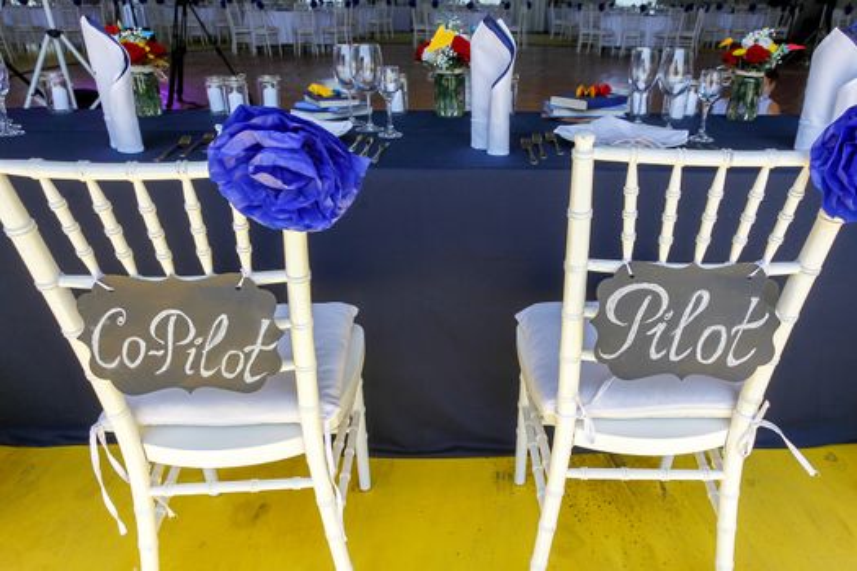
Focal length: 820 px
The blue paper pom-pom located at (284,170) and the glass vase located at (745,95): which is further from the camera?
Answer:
The glass vase.
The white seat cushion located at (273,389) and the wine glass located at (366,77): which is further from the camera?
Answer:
The wine glass.
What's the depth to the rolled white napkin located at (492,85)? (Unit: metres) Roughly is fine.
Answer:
1.7 m.
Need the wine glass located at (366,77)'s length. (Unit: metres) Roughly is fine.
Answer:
0.2 m.
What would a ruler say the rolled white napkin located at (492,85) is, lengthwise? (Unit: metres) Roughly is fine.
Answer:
0.3 m.
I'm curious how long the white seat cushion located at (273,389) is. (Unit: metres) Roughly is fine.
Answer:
0.4 m.
